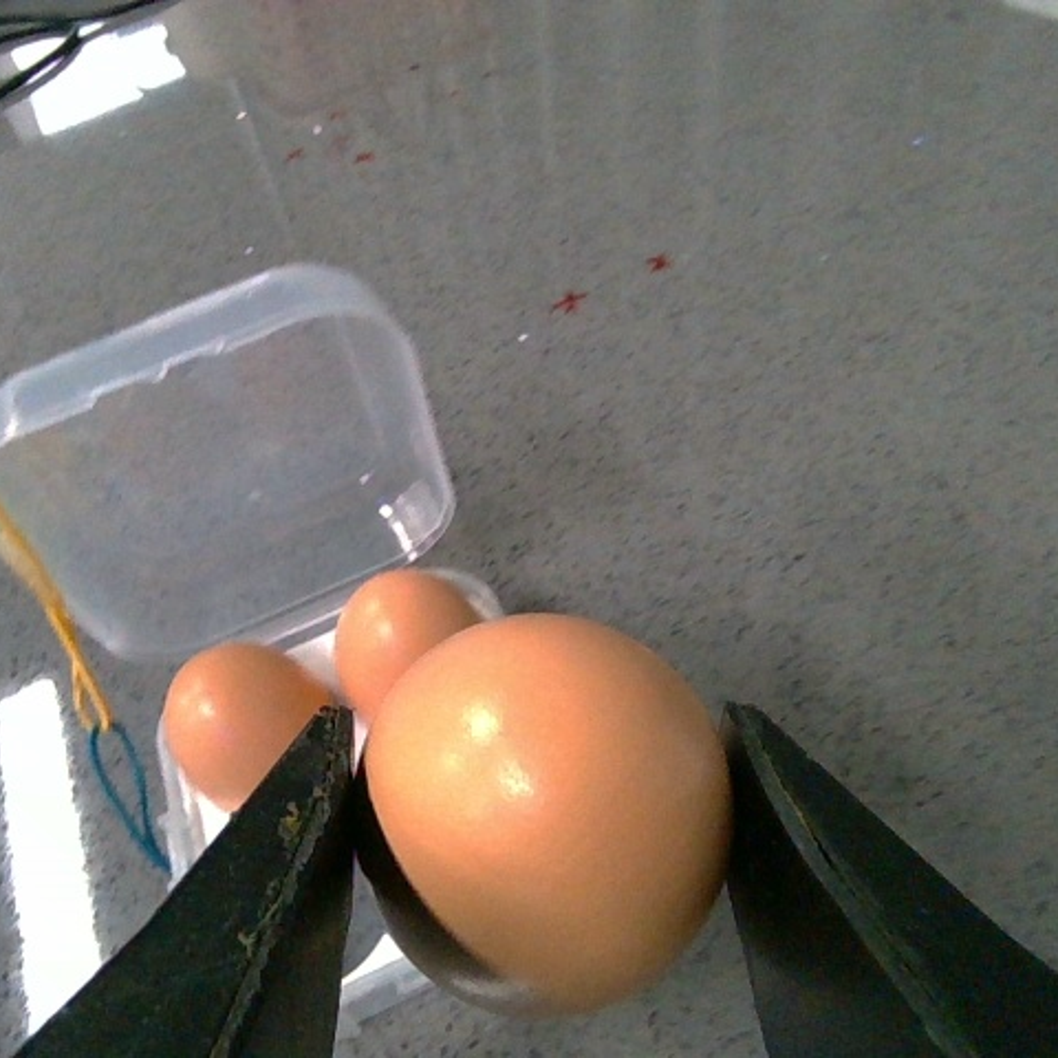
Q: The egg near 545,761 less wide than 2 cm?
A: no
